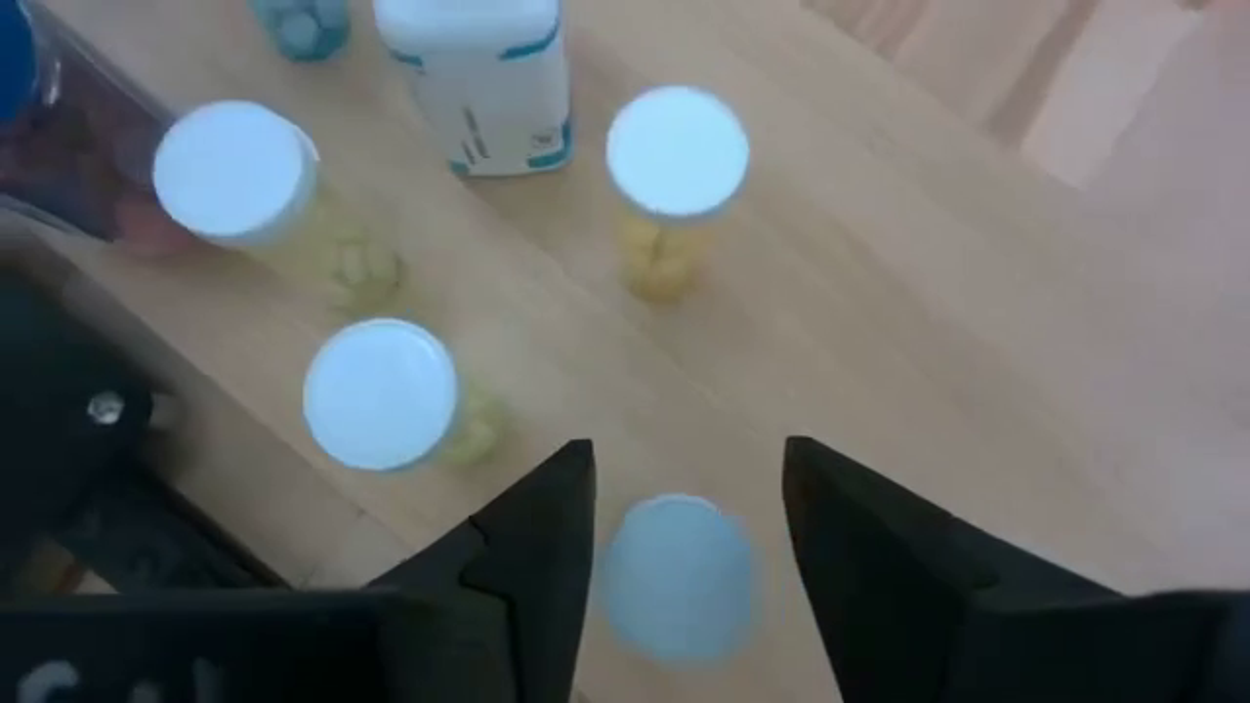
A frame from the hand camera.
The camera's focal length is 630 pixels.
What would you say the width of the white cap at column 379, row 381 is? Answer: 1.0 in.
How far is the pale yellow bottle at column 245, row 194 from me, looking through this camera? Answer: 4.4 in.
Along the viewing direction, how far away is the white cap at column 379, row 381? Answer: 4.2 in.
